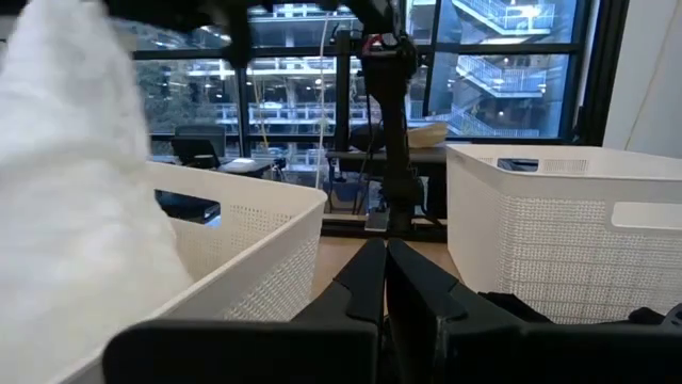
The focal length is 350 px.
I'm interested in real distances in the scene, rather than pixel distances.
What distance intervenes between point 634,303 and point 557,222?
130 millimetres

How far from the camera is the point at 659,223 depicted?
0.341 m

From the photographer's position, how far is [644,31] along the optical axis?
2.273 meters

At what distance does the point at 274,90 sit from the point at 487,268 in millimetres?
3140

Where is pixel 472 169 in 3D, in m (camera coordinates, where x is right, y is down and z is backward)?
(0.167, -0.035, -0.447)

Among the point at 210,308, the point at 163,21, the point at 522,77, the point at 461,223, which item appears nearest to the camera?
the point at 210,308

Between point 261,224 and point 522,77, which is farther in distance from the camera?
point 522,77

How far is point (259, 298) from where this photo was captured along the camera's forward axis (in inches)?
7.30

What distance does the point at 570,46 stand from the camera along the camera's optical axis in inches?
115.47

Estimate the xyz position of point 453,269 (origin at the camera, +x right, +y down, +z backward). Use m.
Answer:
(0.198, 0.133, -0.624)

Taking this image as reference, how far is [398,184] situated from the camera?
73.6 cm

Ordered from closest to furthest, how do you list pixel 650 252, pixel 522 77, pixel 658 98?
pixel 650 252 < pixel 658 98 < pixel 522 77

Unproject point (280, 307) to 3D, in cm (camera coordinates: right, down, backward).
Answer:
(-4.0, 7.0, -21.7)

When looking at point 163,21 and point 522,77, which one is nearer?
point 163,21

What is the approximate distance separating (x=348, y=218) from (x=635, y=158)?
0.598 metres

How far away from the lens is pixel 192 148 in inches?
97.34

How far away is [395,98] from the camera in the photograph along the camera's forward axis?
23.70 inches

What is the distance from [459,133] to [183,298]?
331.6cm

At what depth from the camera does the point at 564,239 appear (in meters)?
0.340

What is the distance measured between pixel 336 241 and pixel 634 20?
2757mm

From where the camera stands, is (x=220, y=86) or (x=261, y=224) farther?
(x=220, y=86)

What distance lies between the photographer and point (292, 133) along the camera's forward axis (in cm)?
333.0

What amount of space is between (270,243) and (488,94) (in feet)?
10.927
